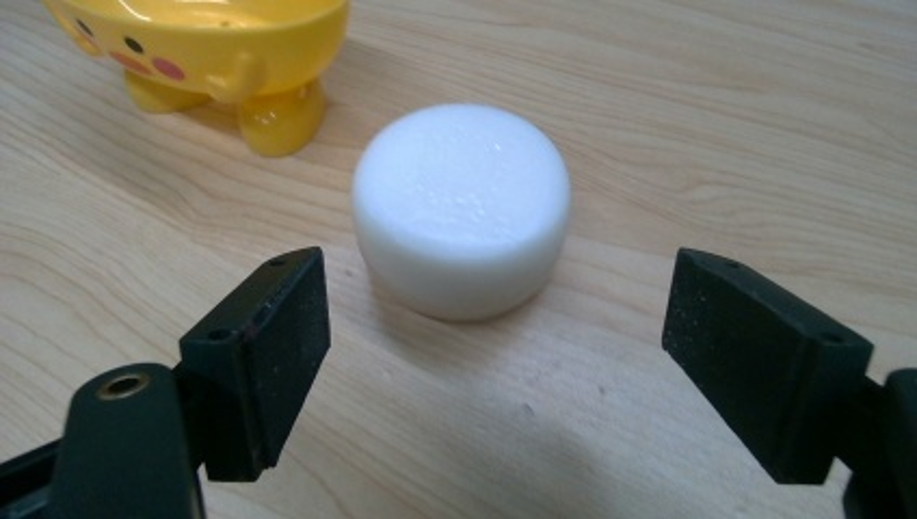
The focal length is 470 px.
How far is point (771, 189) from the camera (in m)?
0.18
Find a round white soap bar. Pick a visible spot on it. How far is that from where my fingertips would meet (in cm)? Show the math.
Where the fingertips would meet: pixel (495, 286), depth ~ 11.2 cm
Round white soap bar: pixel (459, 180), depth ~ 13.1 cm
Ahead = object depth - fingertip depth = 13.1 - 11.2 = 1.9 cm
Right of the fingertips ~ -0.8 cm
Down from the fingertips ~ -2.8 cm
Distance = sqrt(ahead**2 + right**2 + down**2) = sqrt(1.9**2 + (-0.8)**2 + (-2.8)**2) = 3.5 cm
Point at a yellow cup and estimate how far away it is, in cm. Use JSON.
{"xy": [243, 52], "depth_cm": 14.3}
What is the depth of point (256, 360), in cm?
6.6
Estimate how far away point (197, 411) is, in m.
0.06
